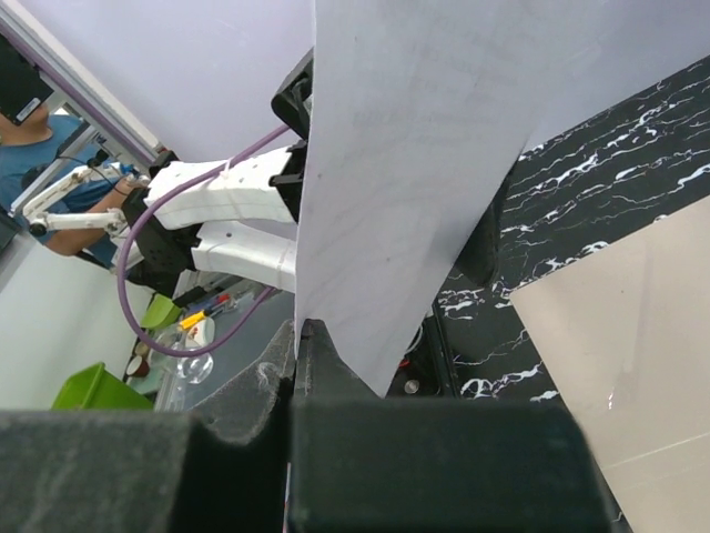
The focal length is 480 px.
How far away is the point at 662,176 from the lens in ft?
1.995

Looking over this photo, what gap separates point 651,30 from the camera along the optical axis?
709 mm

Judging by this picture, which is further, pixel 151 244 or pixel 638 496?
pixel 151 244

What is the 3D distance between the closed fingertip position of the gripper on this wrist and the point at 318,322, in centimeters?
1.4

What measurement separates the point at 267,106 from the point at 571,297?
1.680ft

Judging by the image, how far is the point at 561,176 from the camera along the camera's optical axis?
27.71 inches

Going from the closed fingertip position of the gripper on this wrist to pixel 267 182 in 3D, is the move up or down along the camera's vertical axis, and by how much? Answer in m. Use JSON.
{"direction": "up", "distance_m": 0.096}

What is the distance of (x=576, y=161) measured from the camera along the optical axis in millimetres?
709

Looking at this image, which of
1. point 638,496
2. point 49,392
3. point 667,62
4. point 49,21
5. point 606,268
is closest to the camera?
point 638,496

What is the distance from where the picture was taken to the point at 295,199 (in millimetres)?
434

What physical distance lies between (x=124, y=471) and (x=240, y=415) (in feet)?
0.145

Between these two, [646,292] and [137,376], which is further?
[137,376]

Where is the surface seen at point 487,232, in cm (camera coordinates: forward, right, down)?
(27.3, 7.3, -1.9)

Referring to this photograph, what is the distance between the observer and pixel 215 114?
2.466 feet

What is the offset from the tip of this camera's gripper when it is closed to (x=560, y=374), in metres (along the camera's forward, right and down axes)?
(0.364, 0.231, 0.094)

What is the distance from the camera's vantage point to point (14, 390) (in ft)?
6.723

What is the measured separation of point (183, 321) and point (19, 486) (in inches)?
41.84

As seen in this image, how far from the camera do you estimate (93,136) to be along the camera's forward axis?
0.849 m

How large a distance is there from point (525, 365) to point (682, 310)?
0.159m

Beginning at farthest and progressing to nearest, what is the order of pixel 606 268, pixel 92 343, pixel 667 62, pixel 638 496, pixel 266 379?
pixel 92 343 → pixel 667 62 → pixel 606 268 → pixel 638 496 → pixel 266 379

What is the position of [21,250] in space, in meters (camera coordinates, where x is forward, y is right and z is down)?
(2.311, -1.681, -0.081)

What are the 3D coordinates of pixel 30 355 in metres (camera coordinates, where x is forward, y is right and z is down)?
(2.161, -1.532, 0.421)

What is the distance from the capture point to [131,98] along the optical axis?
0.730 metres

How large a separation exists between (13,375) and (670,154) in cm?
250.0

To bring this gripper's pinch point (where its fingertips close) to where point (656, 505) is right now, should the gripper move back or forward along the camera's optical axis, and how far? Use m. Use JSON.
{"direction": "forward", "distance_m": 0.249}

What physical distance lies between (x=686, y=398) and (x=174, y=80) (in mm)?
746

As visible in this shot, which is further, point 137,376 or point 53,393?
point 137,376
